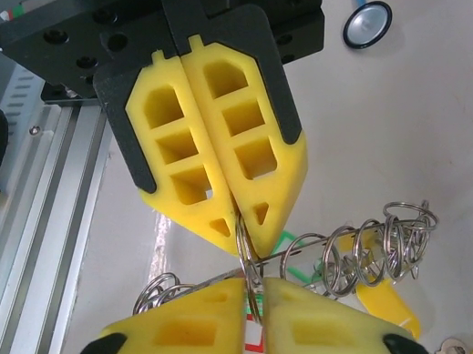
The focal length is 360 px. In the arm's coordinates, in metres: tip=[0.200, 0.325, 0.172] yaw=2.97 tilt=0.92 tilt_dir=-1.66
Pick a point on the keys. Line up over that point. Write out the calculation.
Keys: at (387, 303)
Going straight down, the gripper lands at: (277, 323)
Gap right in the picture ≈ 0.072 m
Gap up in the picture ≈ 0.011 m
Picture right, in the arm's axes = (cos(yaw), sin(yaw)) = (cos(2.97), sin(2.97)) = (-0.985, 0.171)
Picture up, in the arm's axes = (-sin(yaw), cos(yaw)) = (-0.171, -0.985)
Move = gap right × picture right + gap up × picture up = 0.072 × (-0.985, 0.171) + 0.011 × (-0.171, -0.985) = (-0.073, 0.001) m
Target = tip + move = (0.200, 0.325) + (-0.073, 0.001) = (0.127, 0.326) m
Distance to move = √((-0.073)² + 0.001²) = 0.073 m
Already lined up (within 0.02 m)? 0.073 ≥ 0.02, so no
